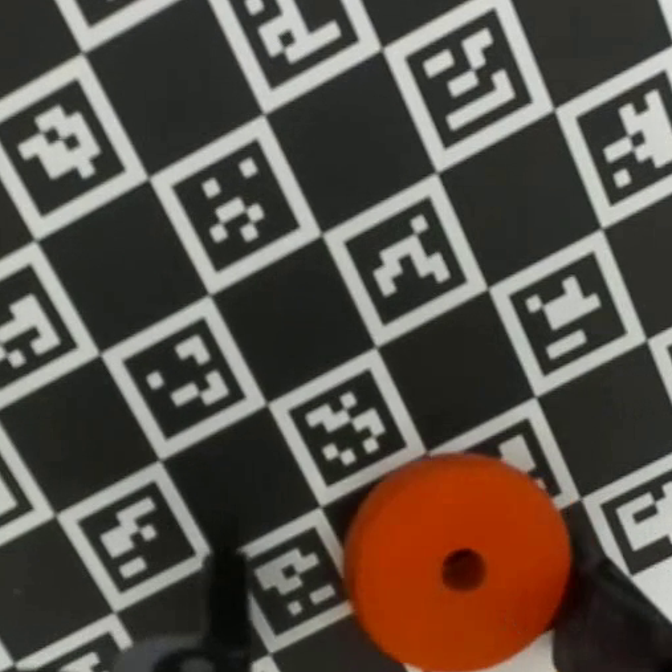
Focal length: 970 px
> From this photo, how wide is the orange disc at (457, 556)?
[1] 2.5 cm
[2] 3.6 cm
2
